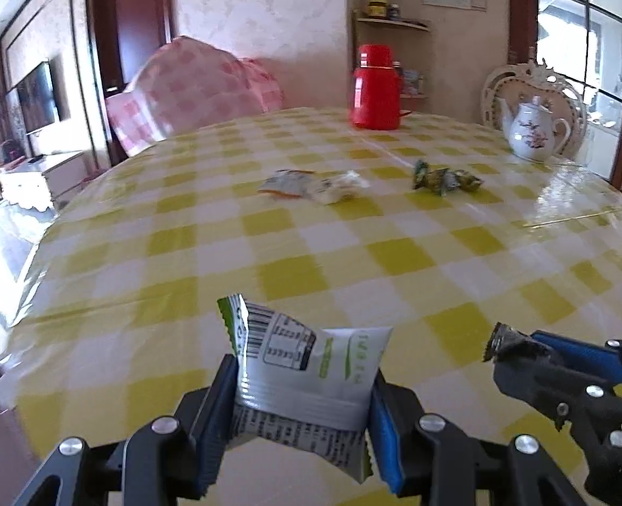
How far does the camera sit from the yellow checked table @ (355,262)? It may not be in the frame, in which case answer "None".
315 millimetres

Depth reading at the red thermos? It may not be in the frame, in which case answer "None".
760 millimetres

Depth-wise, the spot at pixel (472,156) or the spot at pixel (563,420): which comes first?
The spot at pixel (563,420)

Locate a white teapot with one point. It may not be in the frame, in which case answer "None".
(533,136)

